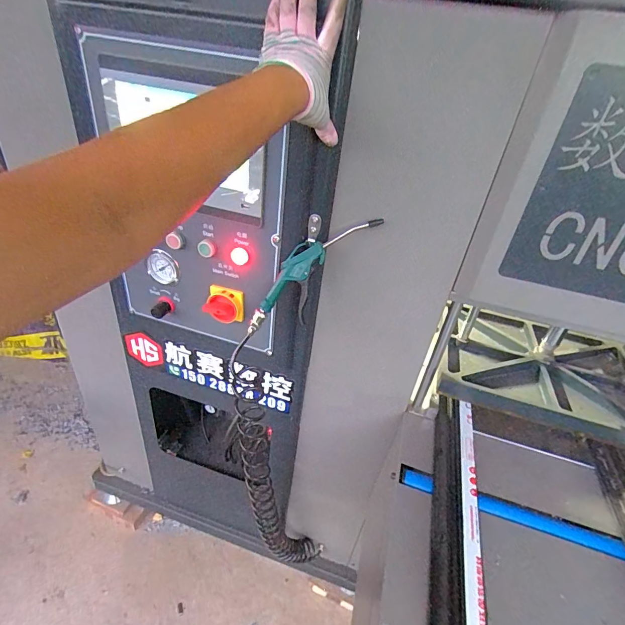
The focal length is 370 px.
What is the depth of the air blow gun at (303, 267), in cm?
63.1
